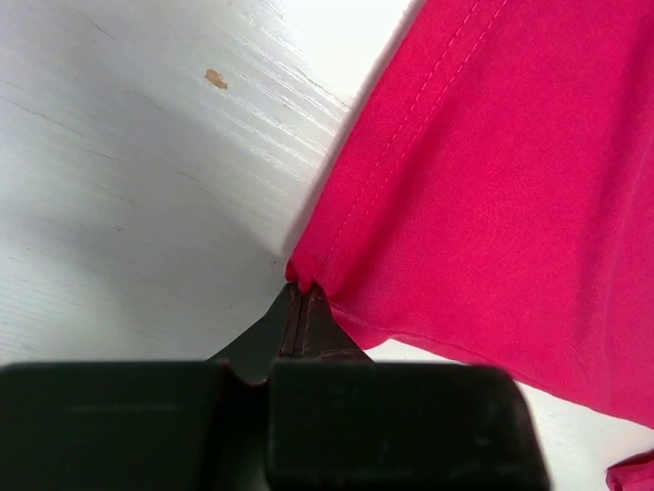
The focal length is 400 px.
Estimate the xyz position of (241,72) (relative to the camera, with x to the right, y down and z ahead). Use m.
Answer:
(-0.020, -0.046, 0.103)

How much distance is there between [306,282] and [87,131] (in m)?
0.080

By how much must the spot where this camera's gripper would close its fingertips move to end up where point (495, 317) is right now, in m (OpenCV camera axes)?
(0.082, 0.013, 0.026)

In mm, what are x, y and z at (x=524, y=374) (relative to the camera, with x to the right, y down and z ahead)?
(105, 64, 203)

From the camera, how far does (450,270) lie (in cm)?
15.4

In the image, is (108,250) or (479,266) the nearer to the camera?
(108,250)

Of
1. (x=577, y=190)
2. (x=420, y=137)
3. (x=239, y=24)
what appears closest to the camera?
(x=239, y=24)

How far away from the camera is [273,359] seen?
80 mm

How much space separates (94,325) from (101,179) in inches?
2.28

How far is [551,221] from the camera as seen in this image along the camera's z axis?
15.0 cm

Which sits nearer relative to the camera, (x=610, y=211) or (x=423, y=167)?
(x=423, y=167)

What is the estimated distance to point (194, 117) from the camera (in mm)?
108

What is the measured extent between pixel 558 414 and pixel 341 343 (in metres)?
0.224

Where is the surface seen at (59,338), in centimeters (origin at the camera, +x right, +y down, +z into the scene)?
(-9.2, 3.2, 14.1)

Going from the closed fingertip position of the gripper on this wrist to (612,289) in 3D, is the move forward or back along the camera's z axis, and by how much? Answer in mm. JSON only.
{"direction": "forward", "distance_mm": 28}

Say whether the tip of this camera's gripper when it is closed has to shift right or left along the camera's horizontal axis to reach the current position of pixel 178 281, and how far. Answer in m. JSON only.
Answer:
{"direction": "left", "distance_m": 0.043}

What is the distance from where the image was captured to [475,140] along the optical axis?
0.125m

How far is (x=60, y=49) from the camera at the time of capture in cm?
9.3

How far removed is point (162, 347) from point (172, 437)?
13.2 centimetres

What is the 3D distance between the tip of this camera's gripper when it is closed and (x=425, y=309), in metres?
0.050

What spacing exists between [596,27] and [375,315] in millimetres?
113

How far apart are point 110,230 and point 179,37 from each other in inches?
2.36

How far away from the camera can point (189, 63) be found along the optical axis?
10.0 centimetres

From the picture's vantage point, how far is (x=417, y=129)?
0.394 ft

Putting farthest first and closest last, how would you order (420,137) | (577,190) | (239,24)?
(577,190), (420,137), (239,24)

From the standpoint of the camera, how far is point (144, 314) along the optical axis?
0.467ft

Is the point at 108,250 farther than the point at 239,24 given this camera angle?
Yes
